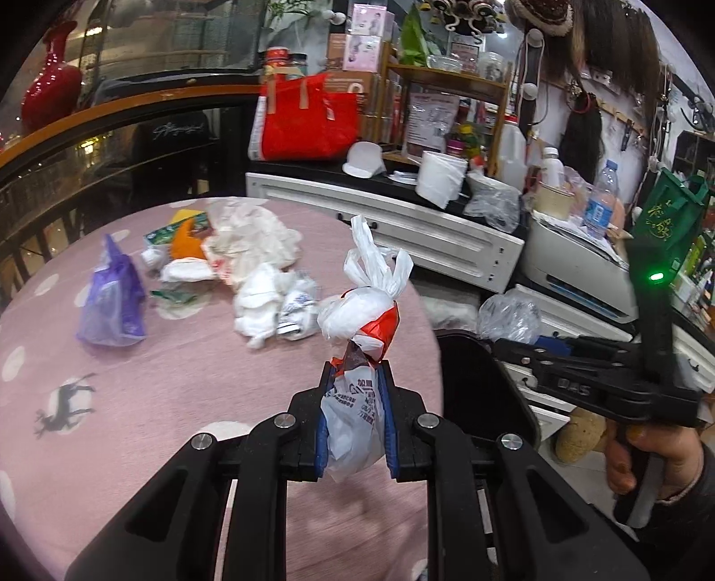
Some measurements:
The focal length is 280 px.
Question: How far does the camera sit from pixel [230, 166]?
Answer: About 1.139 m.

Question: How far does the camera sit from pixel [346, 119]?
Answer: About 0.681 m.

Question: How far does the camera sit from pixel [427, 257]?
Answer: About 0.641 m.

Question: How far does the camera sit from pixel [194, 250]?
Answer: About 0.277 m.

